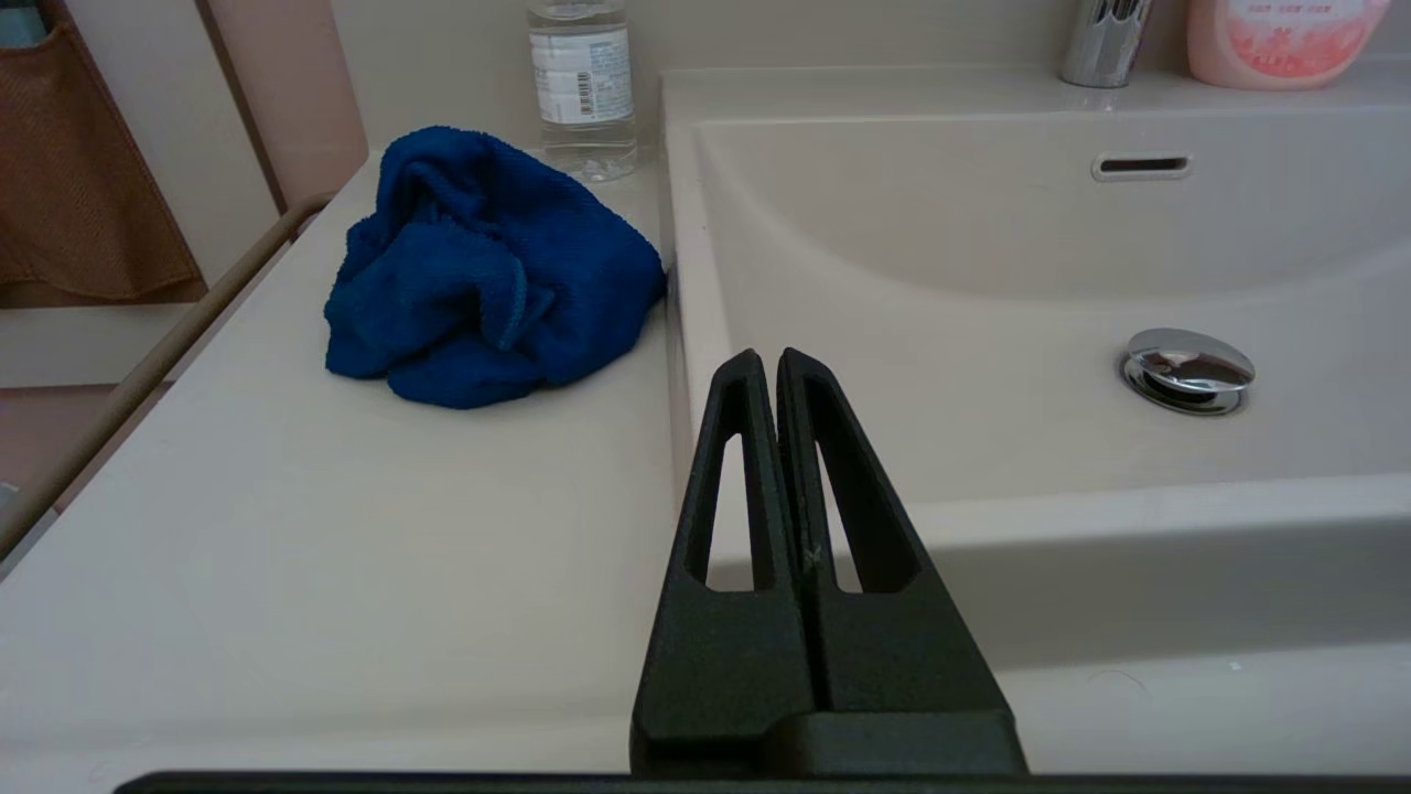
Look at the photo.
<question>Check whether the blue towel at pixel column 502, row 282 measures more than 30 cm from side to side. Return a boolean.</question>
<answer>False</answer>
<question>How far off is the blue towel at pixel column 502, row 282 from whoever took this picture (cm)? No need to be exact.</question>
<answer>26</answer>
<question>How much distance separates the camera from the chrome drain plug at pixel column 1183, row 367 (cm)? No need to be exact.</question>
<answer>42</answer>
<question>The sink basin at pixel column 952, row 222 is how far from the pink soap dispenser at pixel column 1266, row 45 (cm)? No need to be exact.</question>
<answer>24</answer>
